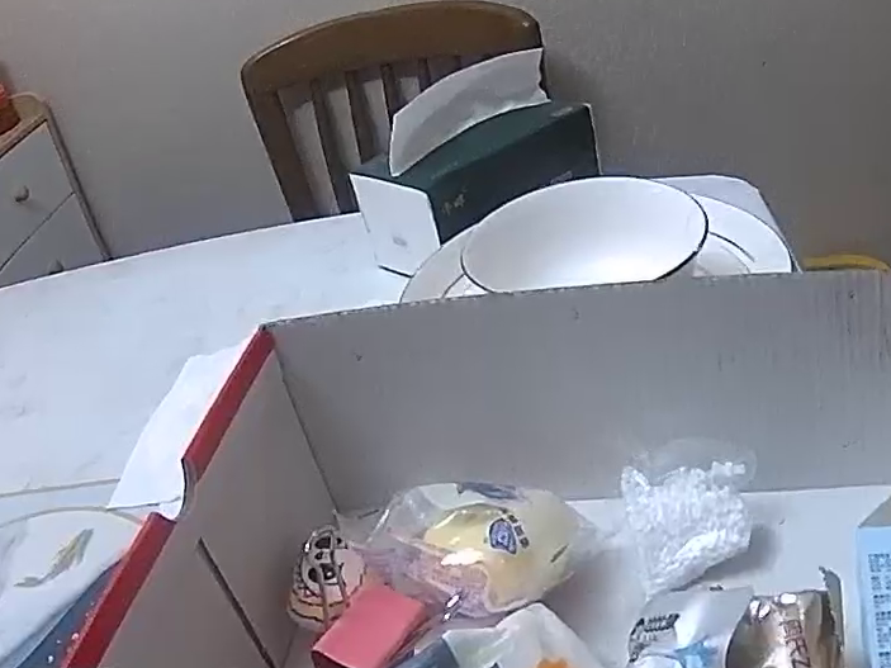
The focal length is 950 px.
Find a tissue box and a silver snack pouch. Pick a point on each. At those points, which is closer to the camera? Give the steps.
Tissue box: pixel (525, 148), depth ≈ 58.3 cm
Silver snack pouch: pixel (786, 663), depth ≈ 28.4 cm
Comparison: 28.4 < 58.3
Answer: silver snack pouch
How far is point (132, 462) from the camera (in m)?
0.51
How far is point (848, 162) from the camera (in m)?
1.32
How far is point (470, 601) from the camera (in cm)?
34.0
